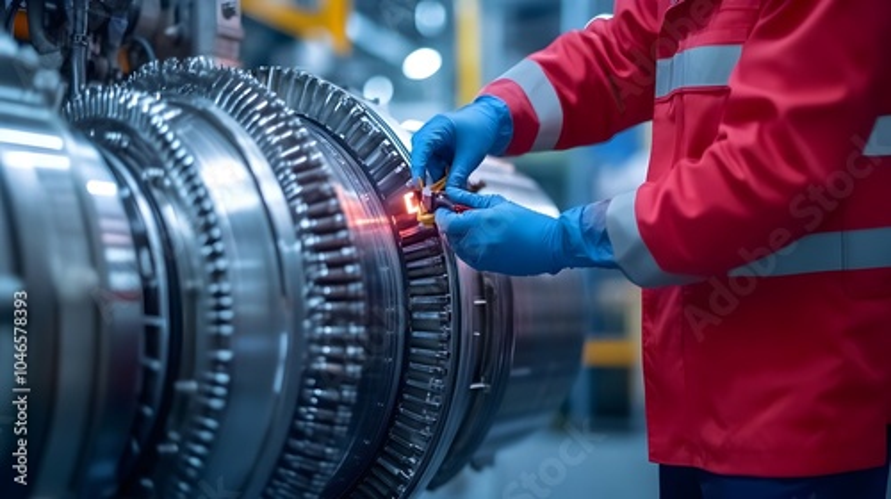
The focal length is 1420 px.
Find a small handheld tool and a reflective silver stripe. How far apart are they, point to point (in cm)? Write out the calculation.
Small handheld tool: pixel (433, 202), depth ≈ 170.7 cm
Reflective silver stripe: pixel (635, 246), depth ≈ 157.5 cm
Gap across the image ≈ 23.0 cm
Depth gap = 170.7 − 157.5 = 13.2 cm
Distance = √(gap across the image² + depth gap²) = √(23.0² + 13.2²) = 26.5 cm
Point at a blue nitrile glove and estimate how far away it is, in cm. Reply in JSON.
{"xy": [524, 236], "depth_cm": 164.1}
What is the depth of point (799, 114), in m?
1.518
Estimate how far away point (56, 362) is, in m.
1.305
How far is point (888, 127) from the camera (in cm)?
165.1
